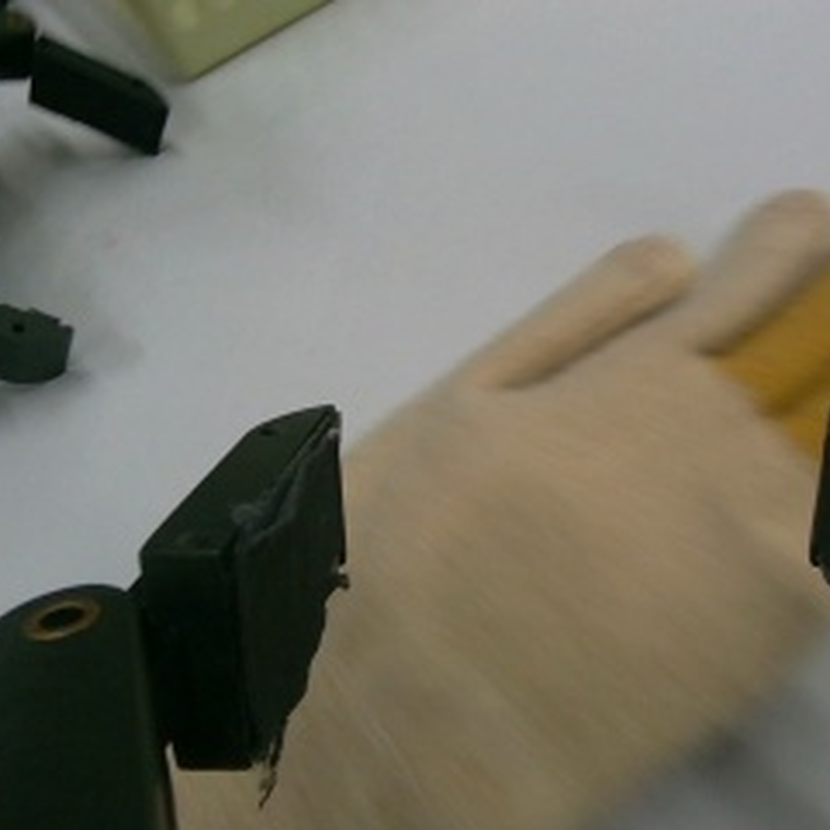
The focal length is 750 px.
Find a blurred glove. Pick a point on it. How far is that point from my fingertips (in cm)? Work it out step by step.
Where the fingertips would meet: at (577, 458), depth ~ 11.2 cm
Blurred glove: at (600, 468), depth ~ 14.6 cm
Forward = object depth - fingertip depth = 14.6 - 11.2 = 3.4 cm
Right of the fingertips ~ 0.7 cm
Down from the fingertips ~ 0.4 cm
Total distance = sqrt(forward**2 + right**2 + down**2) = sqrt(3.4**2 + 0.7**2 + 0.4**2) = 3.5 cm
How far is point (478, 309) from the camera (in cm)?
19.0
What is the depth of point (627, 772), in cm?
12.3
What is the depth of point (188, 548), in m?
0.065
